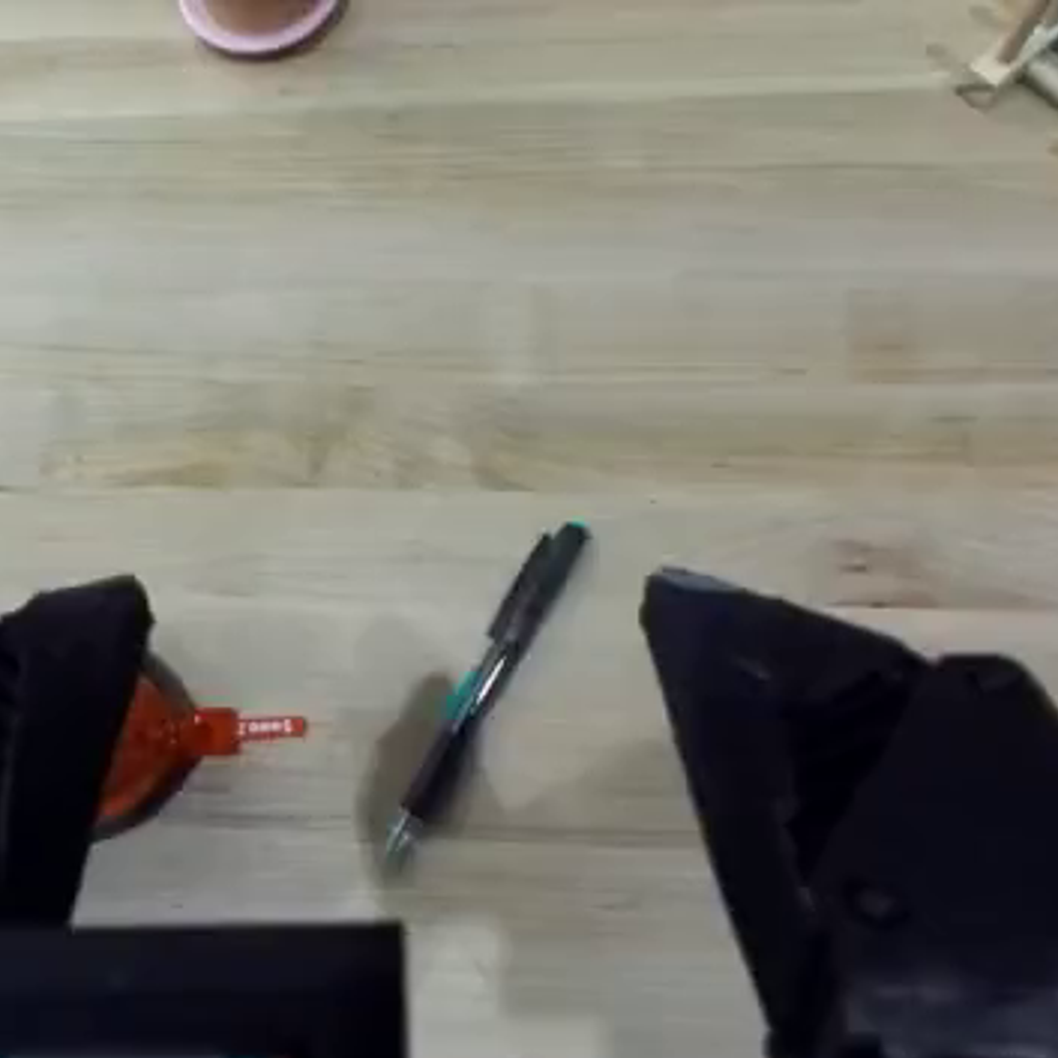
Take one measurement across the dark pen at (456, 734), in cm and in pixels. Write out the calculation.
Real size: about 14.7 cm
Edge pixels: (387, 865), (571, 522)
Apparent size = sqrt((571 - 387)^2 + (865 - 522)^2) = 389 px
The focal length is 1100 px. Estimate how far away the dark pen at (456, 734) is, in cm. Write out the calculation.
Depth = focal length * real size / apparent size = 1100 * 14.7 / 389 = 41.6 cm
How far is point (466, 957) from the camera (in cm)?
39.6
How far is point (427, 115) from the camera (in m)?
0.491
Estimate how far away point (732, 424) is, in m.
0.435
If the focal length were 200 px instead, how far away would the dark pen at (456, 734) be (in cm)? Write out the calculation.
Depth = focal length * real size / apparent size = 200 * 14.7 / 389 = 7.6 cm
